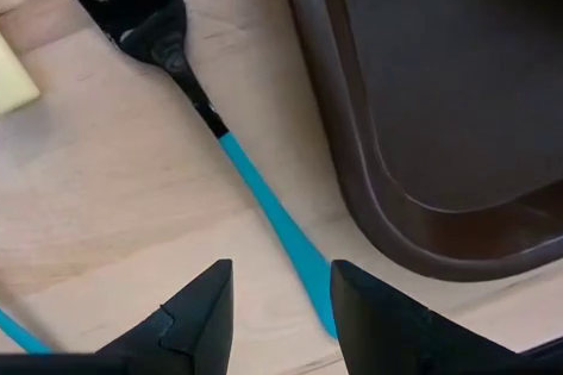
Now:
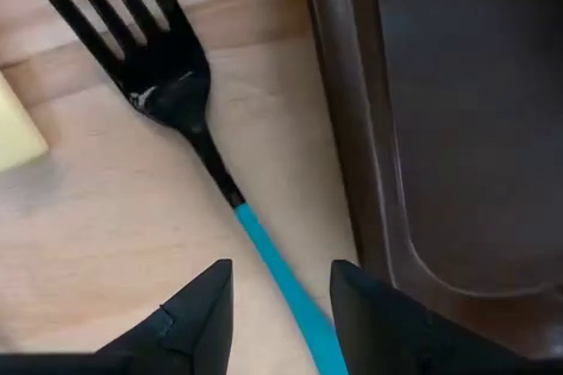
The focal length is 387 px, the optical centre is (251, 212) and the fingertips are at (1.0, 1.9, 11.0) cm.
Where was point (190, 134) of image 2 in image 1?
[174, 72]
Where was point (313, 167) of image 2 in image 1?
[288, 95]
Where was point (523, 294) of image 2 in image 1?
[492, 207]
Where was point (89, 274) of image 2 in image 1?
[89, 220]
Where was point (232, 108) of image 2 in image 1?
[208, 45]
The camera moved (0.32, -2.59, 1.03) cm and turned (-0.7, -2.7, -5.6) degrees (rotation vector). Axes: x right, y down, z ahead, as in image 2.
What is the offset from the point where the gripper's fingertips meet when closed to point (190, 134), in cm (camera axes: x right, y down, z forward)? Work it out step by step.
In image 1: (174, 72)
Lens distortion: small
Without the rotation = (174, 72) rotated by (0.7, 2.7, 5.6) degrees = (207, 62)
Parallax in y = 62 − 134 = -72 px
Pixels from centre = 62 − 212 = -150 px
Depth = (focal length × move down − pixels from centre × move ahead) / parallax = (387 × (-2.59) − (-150) × 1.03) / (-72) = (-1002.33 − (-154.5)) / (-72) = -847.83 / (-72) = 11.8 cm
Right of the camera = (x − centre x) × depth / focal length = (190 − 251) × 11.8 / 387 = -1.9 cm
Down from the camera = (y − centre y) × depth / focal length = (134 − 212) × 11.8 / 387 = -2.4 cm
Offset = (right, down, depth) − fingertips = (-1.9, -2.4, 11.8) − (1.0, 1.9, 11.0) = (-2.9, -4.3, 0.8) cm
Would closing now pinch that exact spot? no
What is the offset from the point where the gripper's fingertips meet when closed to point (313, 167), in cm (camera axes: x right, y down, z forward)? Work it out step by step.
In image 1: (288, 95)
Lens distortion: small
Without the rotation = (288, 95) rotated by (0.7, 2.7, 5.6) degrees = (318, 94)
Parallax in y = 94 − 167 = -73 px
Pixels from centre = 94 − 212 = -118 px
Depth = (focal length × move down − pixels from centre × move ahead) / parallax = (387 × (-2.59) − (-118) × 1.03) / (-73) = (-1002.33 − (-121.54)) / (-73) = -880.79 / (-73) = 12.1 cm
Right of the camera = (x − centre x) × depth / focal length = (313 − 251) × 12.1 / 387 = 1.9 cm
Down from the camera = (y − centre y) × depth / focal length = (167 − 212) × 12.1 / 387 = -1.4 cm
Offset = (right, down, depth) − fingertips = (1.9, -1.4, 12.1) − (1.0, 1.9, 11.0) = (0.9, -3.3, 1.1) cm
Would closing now pinch that exact spot? no
